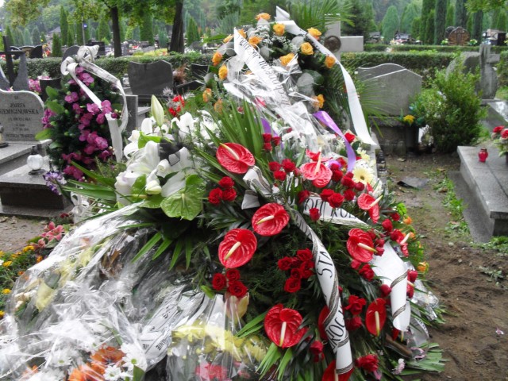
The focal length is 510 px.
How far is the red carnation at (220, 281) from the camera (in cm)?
188.0
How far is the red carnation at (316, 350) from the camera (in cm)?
172.0
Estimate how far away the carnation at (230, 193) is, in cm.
192.0
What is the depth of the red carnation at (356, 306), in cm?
182.0
